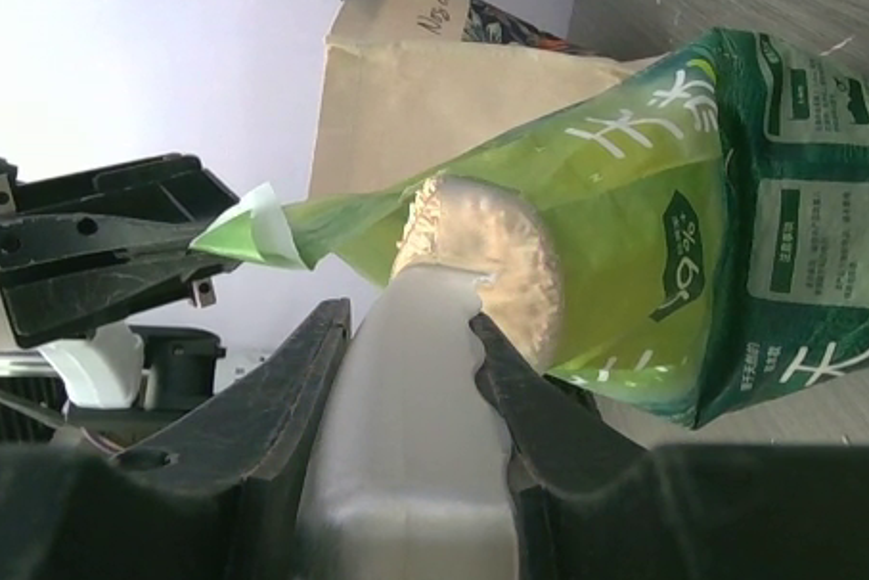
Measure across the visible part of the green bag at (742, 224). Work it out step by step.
Actual size ≈ 14.1 cm
Opposite edges: (691, 47), (790, 391)
Apparent size = √((790 - 691)² + (391 - 47)²) = 358 px
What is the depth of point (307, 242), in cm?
26.9
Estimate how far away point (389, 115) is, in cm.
57.1
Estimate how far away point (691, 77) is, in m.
0.259
